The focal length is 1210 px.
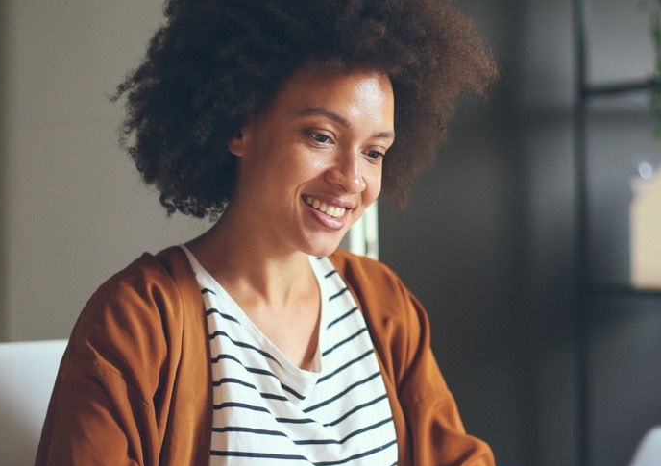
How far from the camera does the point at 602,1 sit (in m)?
3.36

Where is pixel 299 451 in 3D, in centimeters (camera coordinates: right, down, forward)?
(-4, 26, 144)

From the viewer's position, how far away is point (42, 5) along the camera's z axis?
2.17 m

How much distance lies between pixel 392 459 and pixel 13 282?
925mm

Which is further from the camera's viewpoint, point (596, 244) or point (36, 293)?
point (596, 244)

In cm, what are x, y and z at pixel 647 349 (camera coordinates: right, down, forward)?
(91, 34, 344)

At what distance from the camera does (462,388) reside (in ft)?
10.2

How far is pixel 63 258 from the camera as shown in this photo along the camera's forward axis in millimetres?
2187

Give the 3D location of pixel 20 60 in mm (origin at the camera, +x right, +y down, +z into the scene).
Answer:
(-542, -303, 2156)

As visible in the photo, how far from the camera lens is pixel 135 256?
2.25 meters

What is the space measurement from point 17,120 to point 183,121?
664 millimetres

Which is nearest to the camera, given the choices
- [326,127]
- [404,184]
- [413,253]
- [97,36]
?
[326,127]

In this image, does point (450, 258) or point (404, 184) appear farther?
point (450, 258)

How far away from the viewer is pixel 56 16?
2178 millimetres

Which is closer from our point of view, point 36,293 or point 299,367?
point 299,367

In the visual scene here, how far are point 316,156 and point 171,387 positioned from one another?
35 centimetres

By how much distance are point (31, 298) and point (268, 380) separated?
853 millimetres

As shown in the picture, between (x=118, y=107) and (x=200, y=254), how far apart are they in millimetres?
785

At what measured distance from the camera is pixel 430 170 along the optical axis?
3.02 meters

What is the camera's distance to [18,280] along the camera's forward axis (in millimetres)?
2157

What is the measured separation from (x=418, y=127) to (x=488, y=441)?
1.56 metres

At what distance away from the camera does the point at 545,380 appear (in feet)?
10.7

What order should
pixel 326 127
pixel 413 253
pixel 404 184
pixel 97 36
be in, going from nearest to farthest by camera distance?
pixel 326 127 → pixel 404 184 → pixel 97 36 → pixel 413 253
